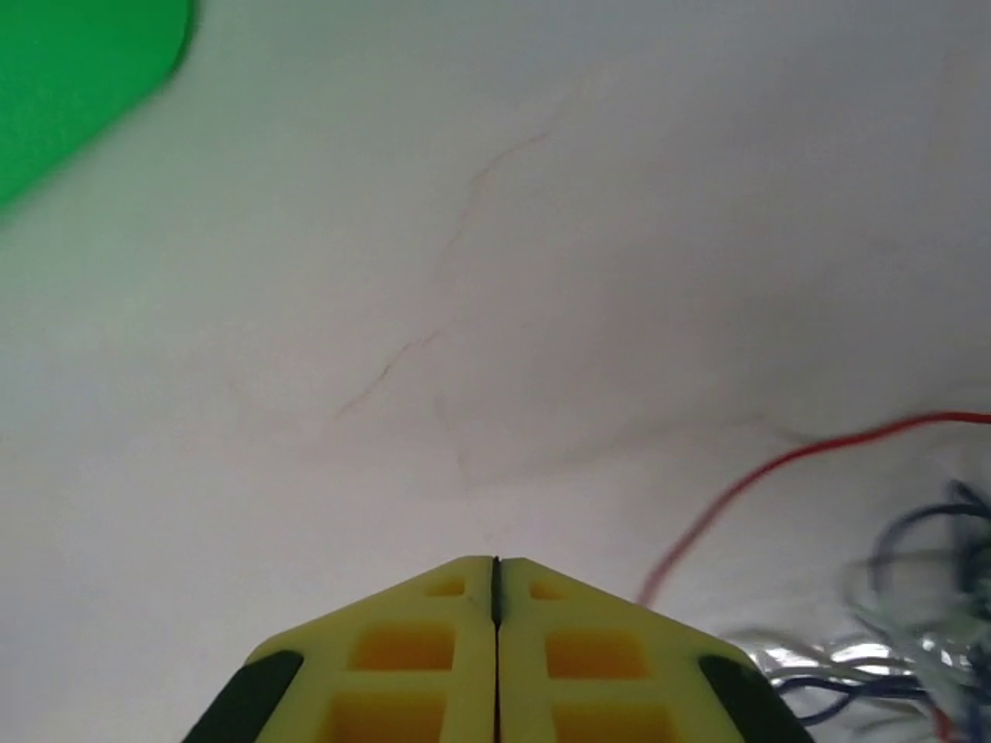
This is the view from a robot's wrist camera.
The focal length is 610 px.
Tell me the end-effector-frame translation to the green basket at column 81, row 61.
12 cm to the left, 7 cm up and 13 cm forward
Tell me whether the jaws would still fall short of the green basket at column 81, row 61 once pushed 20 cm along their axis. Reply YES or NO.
NO
